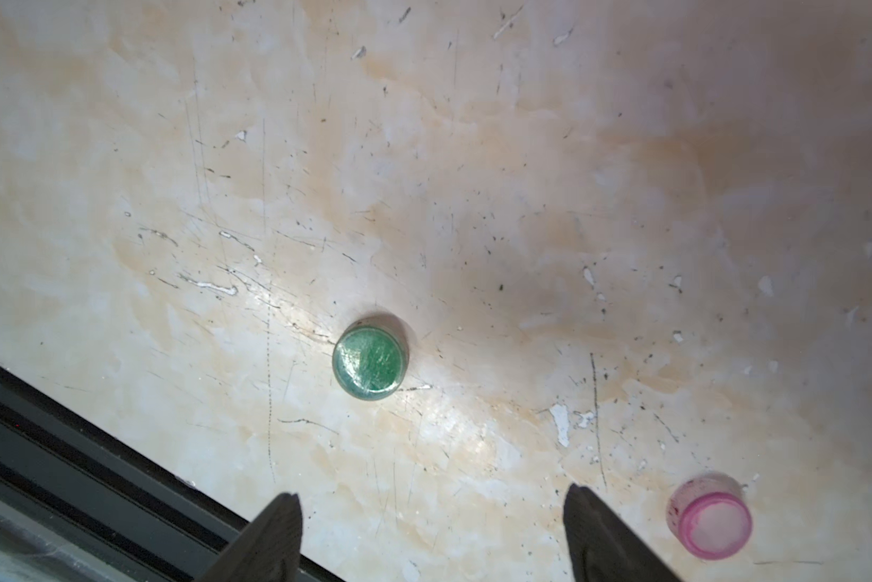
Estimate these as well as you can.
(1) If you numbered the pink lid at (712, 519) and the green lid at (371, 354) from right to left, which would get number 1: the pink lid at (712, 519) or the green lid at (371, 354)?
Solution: the pink lid
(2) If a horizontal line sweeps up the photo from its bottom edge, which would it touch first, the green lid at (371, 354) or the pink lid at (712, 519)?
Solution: the pink lid
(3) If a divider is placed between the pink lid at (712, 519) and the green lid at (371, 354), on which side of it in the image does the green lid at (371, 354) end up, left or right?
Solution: left
